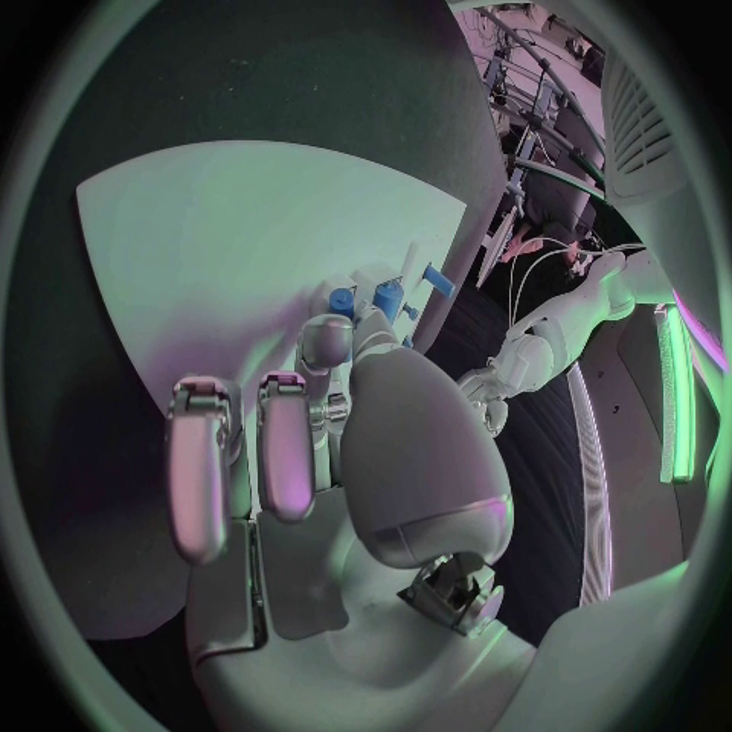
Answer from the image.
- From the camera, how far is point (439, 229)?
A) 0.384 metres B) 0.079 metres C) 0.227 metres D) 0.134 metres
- C
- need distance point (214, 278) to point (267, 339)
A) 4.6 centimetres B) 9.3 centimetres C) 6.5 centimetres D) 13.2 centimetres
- A
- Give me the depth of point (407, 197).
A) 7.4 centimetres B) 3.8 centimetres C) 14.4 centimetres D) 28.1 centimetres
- C
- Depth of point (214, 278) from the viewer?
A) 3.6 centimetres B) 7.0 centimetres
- B
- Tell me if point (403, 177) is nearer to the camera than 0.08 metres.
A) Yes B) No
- B
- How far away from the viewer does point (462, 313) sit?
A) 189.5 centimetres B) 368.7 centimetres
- A
